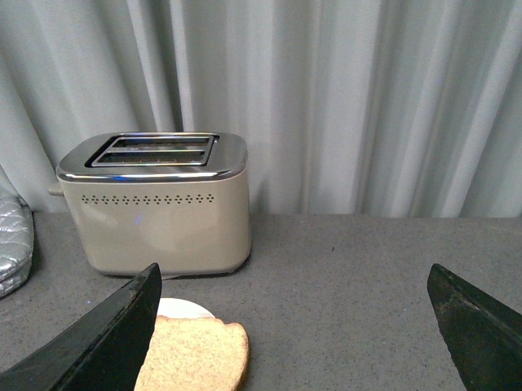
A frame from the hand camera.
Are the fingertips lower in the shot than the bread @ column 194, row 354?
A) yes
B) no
B) no
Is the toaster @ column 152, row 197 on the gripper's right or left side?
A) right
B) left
B) left
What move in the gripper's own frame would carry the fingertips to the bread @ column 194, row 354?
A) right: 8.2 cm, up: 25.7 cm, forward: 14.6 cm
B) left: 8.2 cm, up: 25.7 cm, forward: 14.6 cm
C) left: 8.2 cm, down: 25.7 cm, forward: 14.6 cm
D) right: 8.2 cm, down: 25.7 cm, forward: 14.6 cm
C) left: 8.2 cm, down: 25.7 cm, forward: 14.6 cm
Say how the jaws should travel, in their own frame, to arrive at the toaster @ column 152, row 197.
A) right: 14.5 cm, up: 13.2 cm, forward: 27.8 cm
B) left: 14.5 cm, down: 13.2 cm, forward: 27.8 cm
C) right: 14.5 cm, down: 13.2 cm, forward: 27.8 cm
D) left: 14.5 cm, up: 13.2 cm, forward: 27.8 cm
B) left: 14.5 cm, down: 13.2 cm, forward: 27.8 cm
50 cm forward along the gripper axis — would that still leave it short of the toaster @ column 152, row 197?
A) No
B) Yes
A) No
